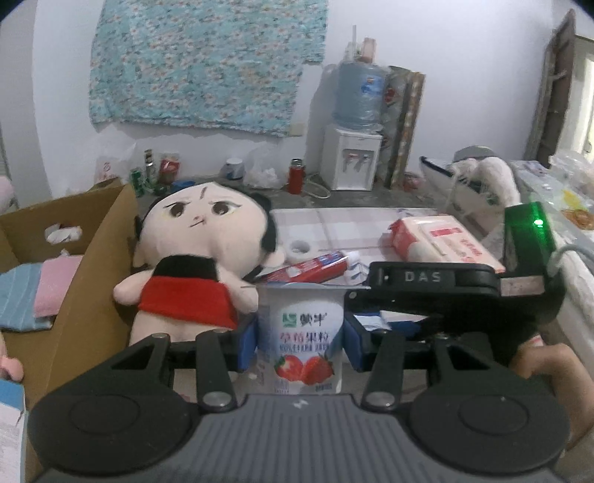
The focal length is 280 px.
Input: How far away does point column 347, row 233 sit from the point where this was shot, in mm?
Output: The camera is 414 mm from point column 347, row 233.
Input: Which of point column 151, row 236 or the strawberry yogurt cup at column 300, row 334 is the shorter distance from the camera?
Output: It looks like the strawberry yogurt cup at column 300, row 334 is nearer.
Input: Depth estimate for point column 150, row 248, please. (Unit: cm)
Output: The camera is 25.2 cm from point column 150, row 248.
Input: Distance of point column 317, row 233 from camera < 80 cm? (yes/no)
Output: Yes.
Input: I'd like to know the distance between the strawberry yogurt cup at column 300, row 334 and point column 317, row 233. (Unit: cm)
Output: Around 30.0 cm, point to point.
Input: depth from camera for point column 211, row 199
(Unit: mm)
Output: Close to 273 mm.
